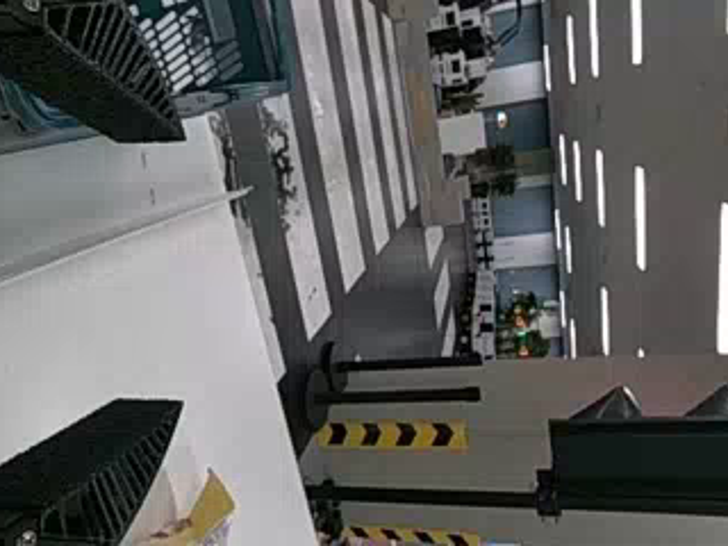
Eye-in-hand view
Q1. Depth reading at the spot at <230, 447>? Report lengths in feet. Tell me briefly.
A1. The depth is 1.9 ft.

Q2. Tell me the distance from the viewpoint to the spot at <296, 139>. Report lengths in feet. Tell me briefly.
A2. The spot at <296, 139> sits about 9.1 ft away.

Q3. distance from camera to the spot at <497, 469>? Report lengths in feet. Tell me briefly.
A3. Maybe 8.1 ft.

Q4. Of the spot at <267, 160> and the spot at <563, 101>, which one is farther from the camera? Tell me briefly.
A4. It's the spot at <563, 101>.

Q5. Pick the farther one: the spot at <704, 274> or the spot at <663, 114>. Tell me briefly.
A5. The more distant is the spot at <663, 114>.

